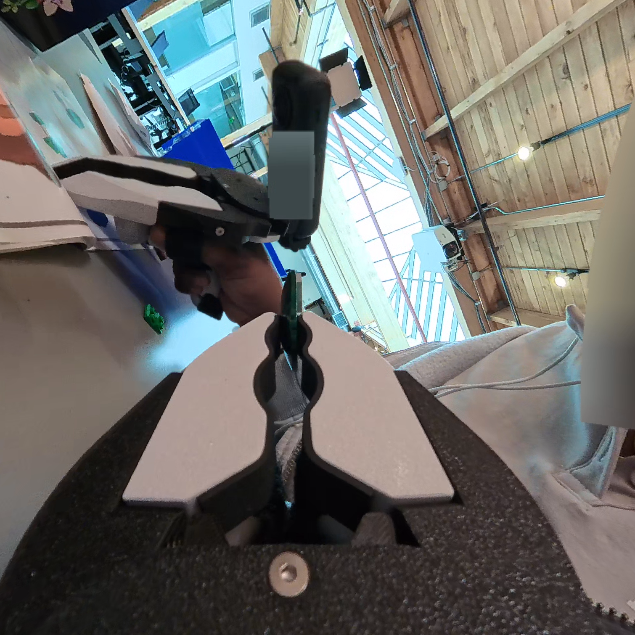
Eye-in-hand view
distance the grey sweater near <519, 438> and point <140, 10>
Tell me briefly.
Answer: Just about 4.4 meters.
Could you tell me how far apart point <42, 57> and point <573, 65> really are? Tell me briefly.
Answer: Straight line: 3.6 meters.
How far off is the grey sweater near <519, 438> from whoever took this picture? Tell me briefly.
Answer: About 0.3 meters from the camera.
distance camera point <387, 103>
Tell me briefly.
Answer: About 4.1 meters.
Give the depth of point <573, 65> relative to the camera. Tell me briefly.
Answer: Maybe 2.8 meters.
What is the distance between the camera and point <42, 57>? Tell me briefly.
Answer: 0.3 meters, roughly.
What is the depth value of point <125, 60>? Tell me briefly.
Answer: Approximately 2.9 meters.
